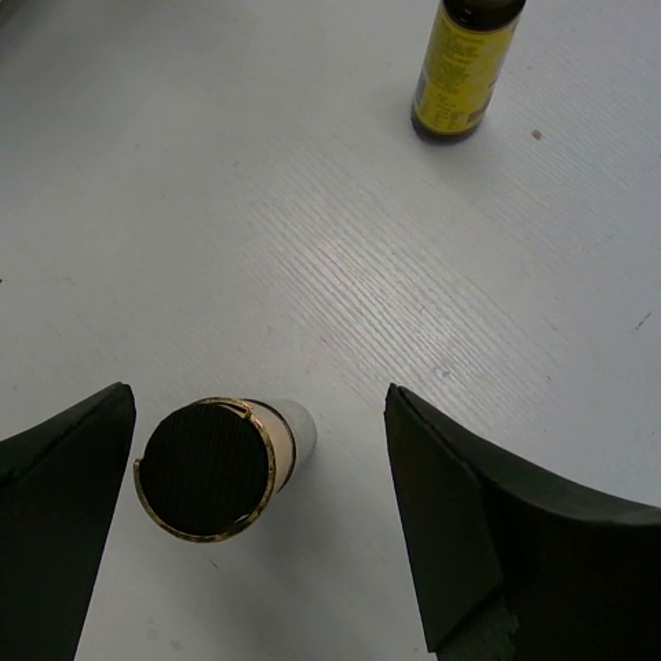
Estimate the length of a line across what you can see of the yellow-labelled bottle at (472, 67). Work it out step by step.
True span ≈ 3.8 cm
Opposite edges: (425, 54), (498, 75)
Apparent span = sqrt((498 - 425)^2 + (75 - 54)^2) = 76 px
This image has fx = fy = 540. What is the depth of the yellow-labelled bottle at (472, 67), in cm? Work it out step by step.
Depth = focal length * true span / apparent span = 540 * 3.8 / 76 = 27.0 cm
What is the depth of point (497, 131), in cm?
33.2
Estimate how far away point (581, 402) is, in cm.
30.6
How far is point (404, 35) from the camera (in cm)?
34.8
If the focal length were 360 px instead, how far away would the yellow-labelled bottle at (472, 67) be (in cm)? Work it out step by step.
Depth = focal length * true span / apparent span = 360 * 3.8 / 76 = 18.0 cm
